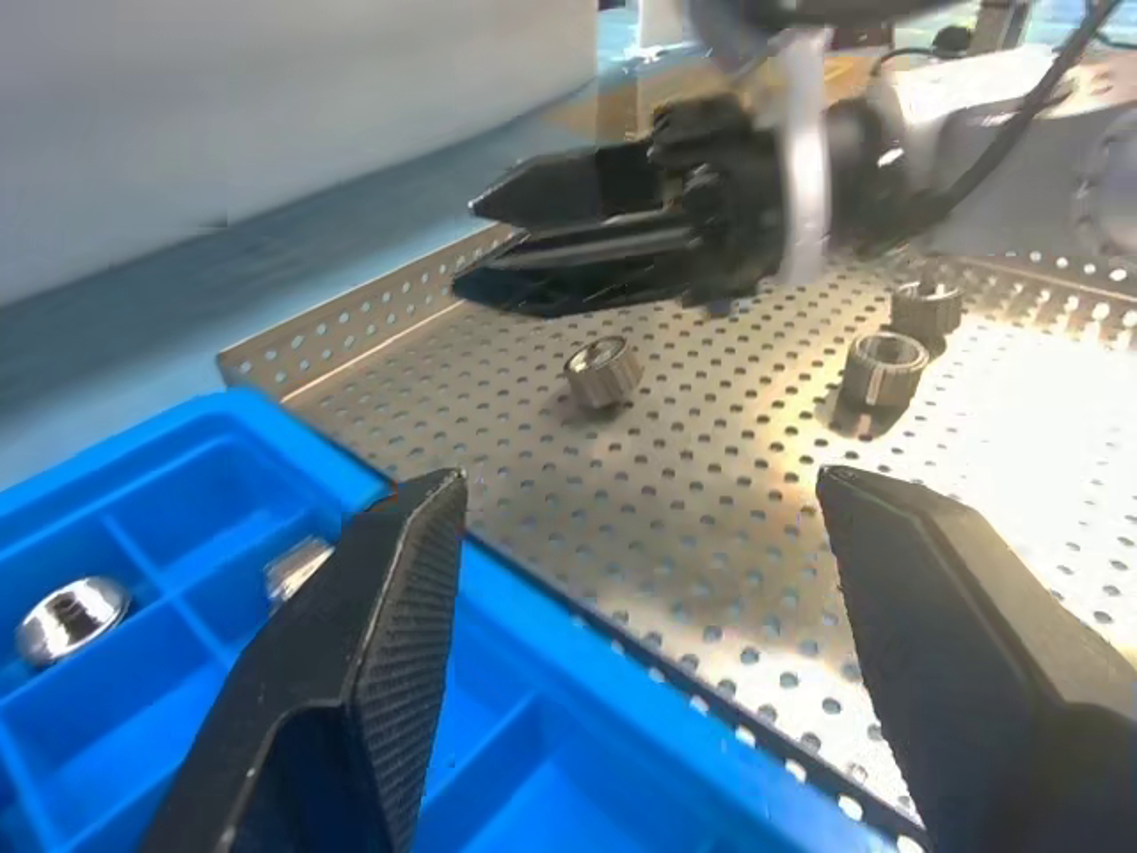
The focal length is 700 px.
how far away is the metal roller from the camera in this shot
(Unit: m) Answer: 0.336 meters
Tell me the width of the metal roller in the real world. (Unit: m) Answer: 0.034 meters
